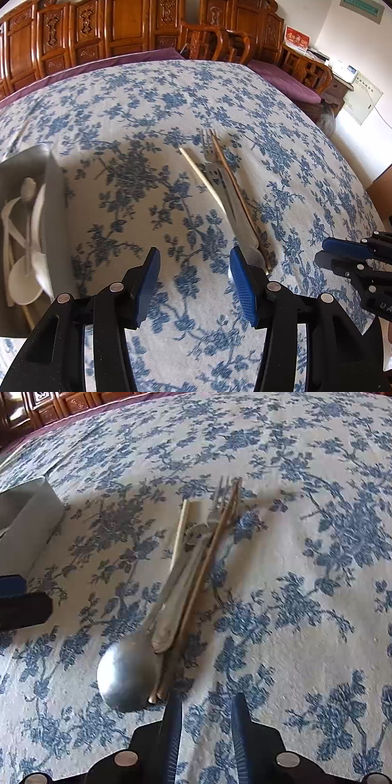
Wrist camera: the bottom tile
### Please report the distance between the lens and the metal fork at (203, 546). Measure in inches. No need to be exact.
9 inches

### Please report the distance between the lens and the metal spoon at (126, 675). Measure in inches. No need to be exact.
7 inches

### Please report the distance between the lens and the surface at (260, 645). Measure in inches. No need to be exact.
7 inches

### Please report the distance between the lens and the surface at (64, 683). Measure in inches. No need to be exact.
8 inches

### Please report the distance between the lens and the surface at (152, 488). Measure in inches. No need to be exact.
13 inches

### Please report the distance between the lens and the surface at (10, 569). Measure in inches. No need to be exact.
10 inches

